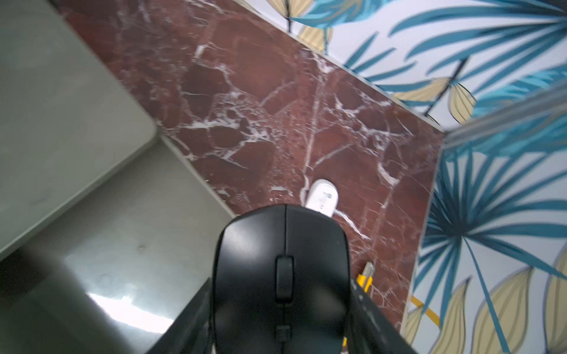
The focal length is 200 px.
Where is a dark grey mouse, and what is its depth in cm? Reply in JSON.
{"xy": [282, 270], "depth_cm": 7.1}
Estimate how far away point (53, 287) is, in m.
0.202
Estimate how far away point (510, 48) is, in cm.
37.4
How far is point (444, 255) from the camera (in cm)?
46.4
